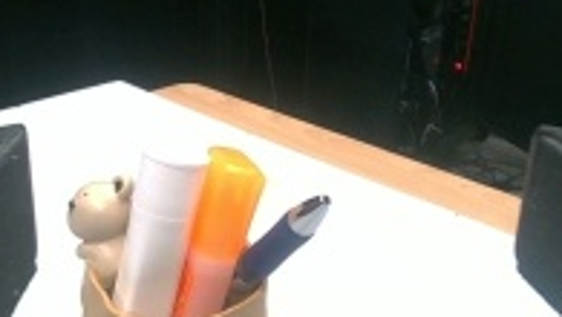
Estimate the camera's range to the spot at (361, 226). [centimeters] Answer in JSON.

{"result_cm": 43.1}

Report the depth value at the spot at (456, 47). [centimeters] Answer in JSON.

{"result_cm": 218.5}

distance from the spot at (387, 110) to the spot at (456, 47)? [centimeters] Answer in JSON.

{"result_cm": 60.5}

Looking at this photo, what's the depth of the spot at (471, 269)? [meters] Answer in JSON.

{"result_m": 0.393}

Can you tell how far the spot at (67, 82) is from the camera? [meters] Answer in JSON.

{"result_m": 1.303}

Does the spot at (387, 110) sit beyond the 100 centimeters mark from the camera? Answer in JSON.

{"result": true}

